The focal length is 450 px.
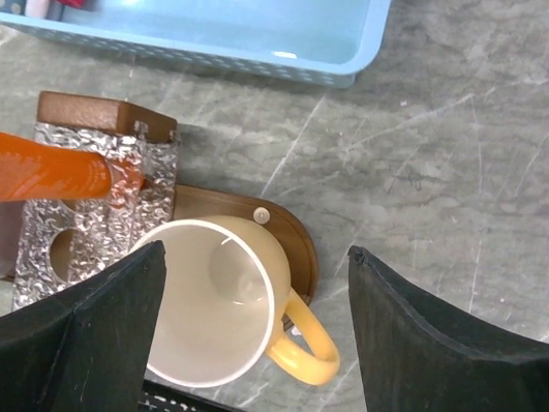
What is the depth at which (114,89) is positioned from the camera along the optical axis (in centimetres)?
35.7

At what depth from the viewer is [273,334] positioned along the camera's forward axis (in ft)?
0.687

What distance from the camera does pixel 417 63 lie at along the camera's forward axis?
0.315m

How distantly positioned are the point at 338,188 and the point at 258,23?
136 millimetres

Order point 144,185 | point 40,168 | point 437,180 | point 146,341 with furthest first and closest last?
1. point 437,180
2. point 144,185
3. point 40,168
4. point 146,341

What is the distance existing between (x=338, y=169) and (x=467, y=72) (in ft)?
0.363

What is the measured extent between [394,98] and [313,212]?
100 mm

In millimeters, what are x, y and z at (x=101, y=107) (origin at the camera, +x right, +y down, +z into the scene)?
(-100, -57, 256)

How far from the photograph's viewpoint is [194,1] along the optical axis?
1.111ft

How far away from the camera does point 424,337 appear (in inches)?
2.91

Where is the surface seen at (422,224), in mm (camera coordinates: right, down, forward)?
(105, 13, 319)

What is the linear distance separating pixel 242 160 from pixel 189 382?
172mm

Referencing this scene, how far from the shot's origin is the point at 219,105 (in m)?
0.341

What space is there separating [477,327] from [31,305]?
88 mm

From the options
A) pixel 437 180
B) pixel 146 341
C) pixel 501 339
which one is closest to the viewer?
pixel 501 339

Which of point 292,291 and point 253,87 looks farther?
point 253,87

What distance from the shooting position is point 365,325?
118mm

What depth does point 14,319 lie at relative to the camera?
8.5 centimetres

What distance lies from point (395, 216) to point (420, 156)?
0.150 ft

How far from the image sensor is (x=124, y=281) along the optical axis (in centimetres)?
11.0

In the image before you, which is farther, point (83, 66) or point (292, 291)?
point (83, 66)

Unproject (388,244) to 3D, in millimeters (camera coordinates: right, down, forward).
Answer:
(82, 28, 324)

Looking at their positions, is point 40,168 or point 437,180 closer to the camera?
point 40,168
